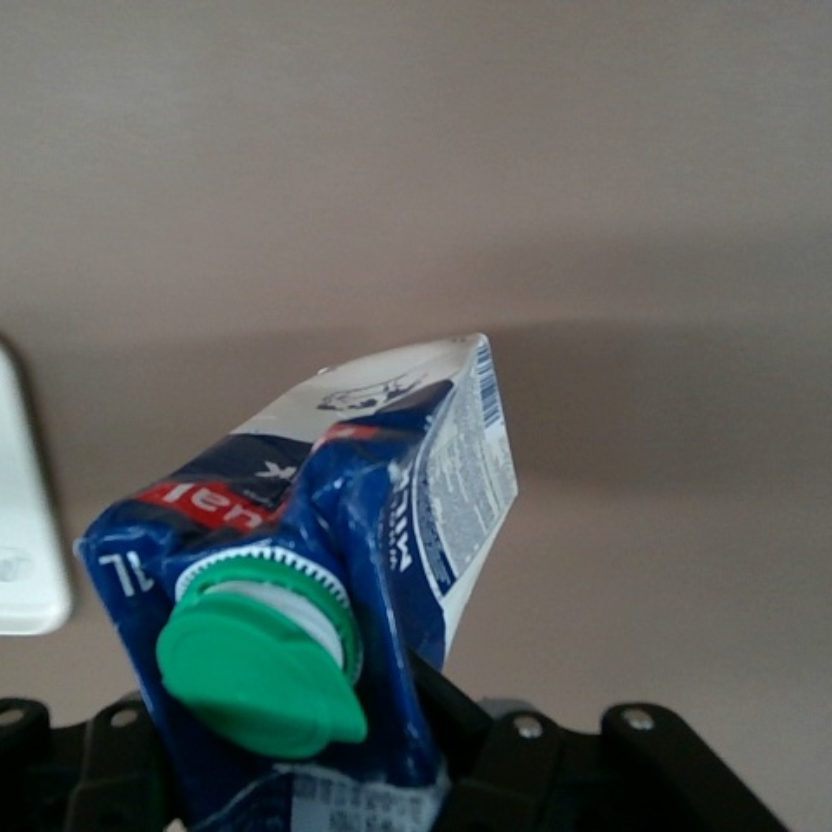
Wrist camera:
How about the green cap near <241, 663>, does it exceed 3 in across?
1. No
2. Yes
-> 1
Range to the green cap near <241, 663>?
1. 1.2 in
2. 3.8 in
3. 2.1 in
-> 2
